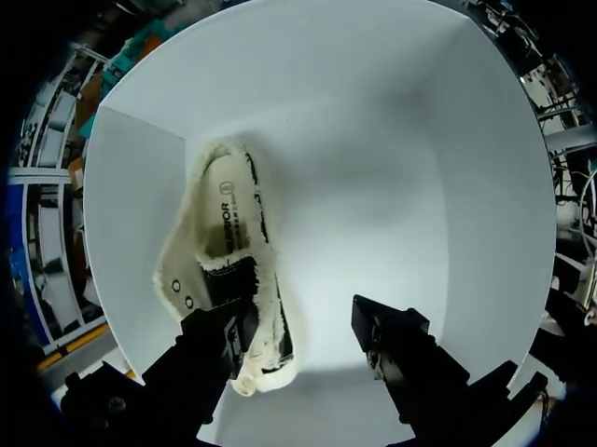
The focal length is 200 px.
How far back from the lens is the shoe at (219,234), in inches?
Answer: 7.0
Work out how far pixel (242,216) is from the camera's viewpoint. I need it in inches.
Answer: 6.8
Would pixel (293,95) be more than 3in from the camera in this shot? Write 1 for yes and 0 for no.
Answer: 1
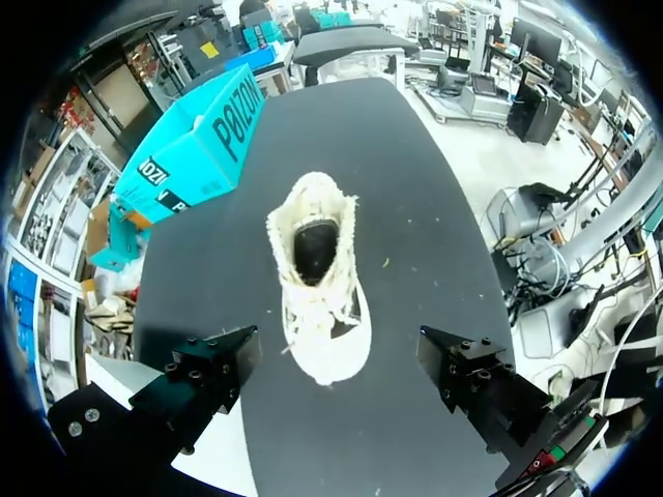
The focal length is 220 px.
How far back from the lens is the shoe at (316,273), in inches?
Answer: 8.7
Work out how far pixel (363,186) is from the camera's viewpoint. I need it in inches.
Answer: 13.1
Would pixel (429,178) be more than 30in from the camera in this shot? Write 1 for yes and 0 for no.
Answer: 0
